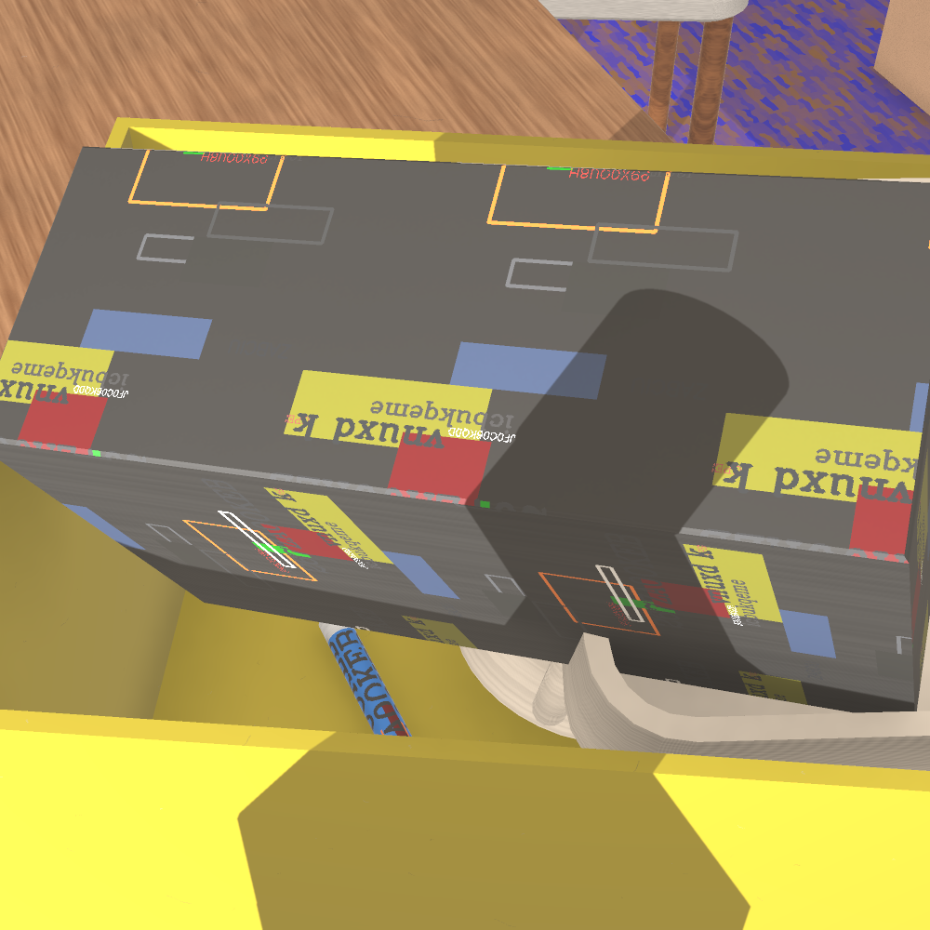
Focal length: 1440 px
[request] Is the spot at pixel column 491, row 653 more in the foreground than the spot at pixel column 661, row 832? Reply YES or NO.
[reply] NO
[request] Work out how far the spot at pixel column 441, row 91 is from the camera's viewpoint. I need it in millimeters.
[reply] roughly 722 millimeters
[request] Checking: how far is the spot at pixel column 609, row 910 from my camera right now? I need it in millimeters.
[reply] roughly 310 millimeters
[request] Please tell me whether the spot at pixel column 80, row 710 or the spot at pixel column 216, row 825 is farther from the camera.
[reply] the spot at pixel column 80, row 710
[request] How far does the spot at pixel column 498, row 528 lie from the point of view of this shot? I need it in millimeters.
[reply] roughly 247 millimeters
[request] What's the length of the vector from the spot at pixel column 441, row 91 to the spot at pixel column 80, row 710? I need it in millimeters.
[reply] roughly 427 millimeters
